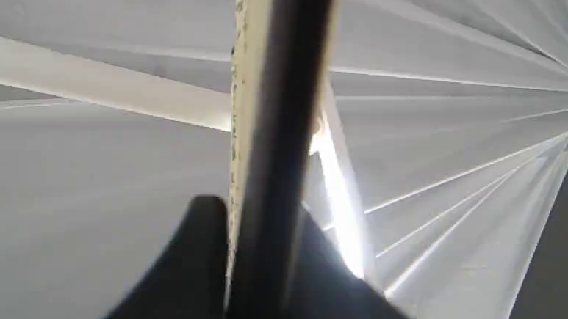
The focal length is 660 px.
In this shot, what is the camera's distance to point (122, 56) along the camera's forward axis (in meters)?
1.305

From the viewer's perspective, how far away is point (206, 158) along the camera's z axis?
4.647ft

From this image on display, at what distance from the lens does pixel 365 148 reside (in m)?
1.470

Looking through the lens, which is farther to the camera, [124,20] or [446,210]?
[446,210]

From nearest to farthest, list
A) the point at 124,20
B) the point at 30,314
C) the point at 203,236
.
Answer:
1. the point at 203,236
2. the point at 124,20
3. the point at 30,314

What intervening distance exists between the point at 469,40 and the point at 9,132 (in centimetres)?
97.7

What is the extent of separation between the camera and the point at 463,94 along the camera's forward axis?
4.853 ft

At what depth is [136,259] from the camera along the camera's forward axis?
147.9cm

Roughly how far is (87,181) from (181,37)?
1.208 ft

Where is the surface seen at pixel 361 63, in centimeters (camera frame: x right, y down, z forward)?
(16.4, -20.2, 139.2)

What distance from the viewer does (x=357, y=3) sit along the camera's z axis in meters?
1.326

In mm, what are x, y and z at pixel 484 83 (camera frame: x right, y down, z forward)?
(435, -167, 1473)

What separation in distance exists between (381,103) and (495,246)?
0.487m

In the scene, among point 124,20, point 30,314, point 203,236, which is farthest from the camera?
point 30,314

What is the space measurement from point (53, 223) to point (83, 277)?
146mm

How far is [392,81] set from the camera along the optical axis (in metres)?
1.432

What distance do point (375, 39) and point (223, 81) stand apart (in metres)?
0.327

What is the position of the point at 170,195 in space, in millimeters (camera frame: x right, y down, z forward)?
(-245, 78, 1435)

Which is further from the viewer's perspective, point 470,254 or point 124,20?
point 470,254

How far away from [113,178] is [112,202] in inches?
2.22

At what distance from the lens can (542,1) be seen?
1.420 meters

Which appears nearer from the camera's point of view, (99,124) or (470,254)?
(99,124)

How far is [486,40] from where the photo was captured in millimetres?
1430
